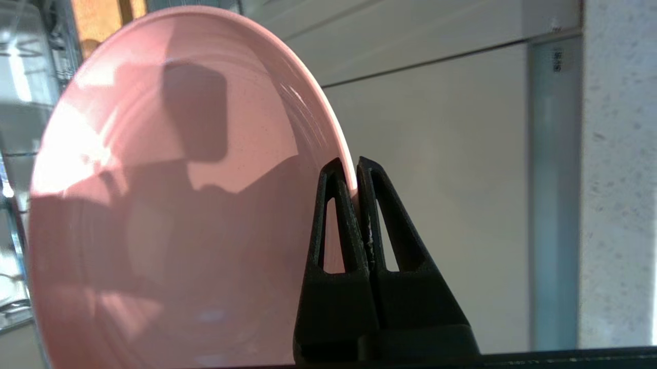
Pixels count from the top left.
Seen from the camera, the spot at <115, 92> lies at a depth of 7.2 inches.
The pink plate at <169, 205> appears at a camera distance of 7.7 inches.
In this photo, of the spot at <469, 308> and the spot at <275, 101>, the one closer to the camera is the spot at <275, 101>.
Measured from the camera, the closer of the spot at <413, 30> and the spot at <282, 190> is the spot at <282, 190>.
